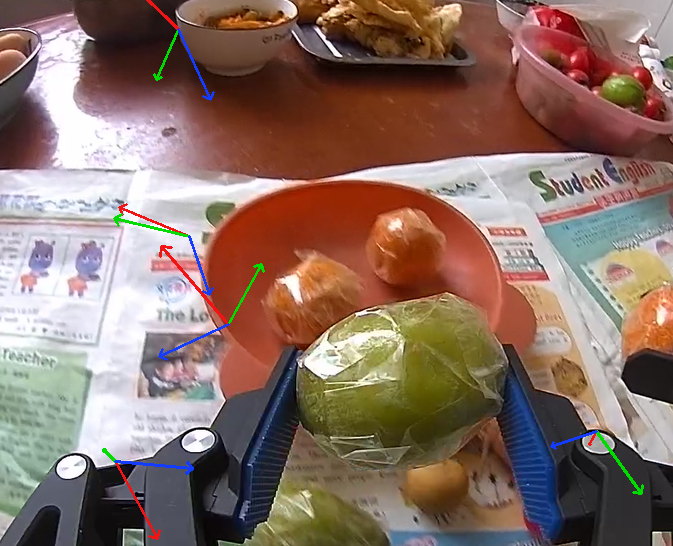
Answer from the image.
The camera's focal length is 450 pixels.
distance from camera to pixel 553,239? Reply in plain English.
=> The camera is separated from pixel 553,239 by 30.0cm.
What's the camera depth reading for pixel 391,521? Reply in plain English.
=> From the lens, pixel 391,521 is about 17.2cm away.
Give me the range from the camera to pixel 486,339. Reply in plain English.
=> In this image, the depth of pixel 486,339 is roughly 10.2cm.
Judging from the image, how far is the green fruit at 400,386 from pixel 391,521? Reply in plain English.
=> Pixel 391,521 lies at a distance from the green fruit at 400,386 of about 11.5cm.
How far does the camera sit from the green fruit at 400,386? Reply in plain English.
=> In this image, the depth of the green fruit at 400,386 is roughly 9.3cm.
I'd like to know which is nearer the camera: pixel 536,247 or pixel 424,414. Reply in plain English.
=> Between pixel 536,247 and pixel 424,414, the one closer to the camera is pixel 424,414.
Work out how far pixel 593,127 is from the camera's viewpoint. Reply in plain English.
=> The camera sees pixel 593,127 at a depth of 36.3cm.
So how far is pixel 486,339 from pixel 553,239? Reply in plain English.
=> Measured in 3D, the distance from pixel 486,339 to pixel 553,239 is 23.6cm.
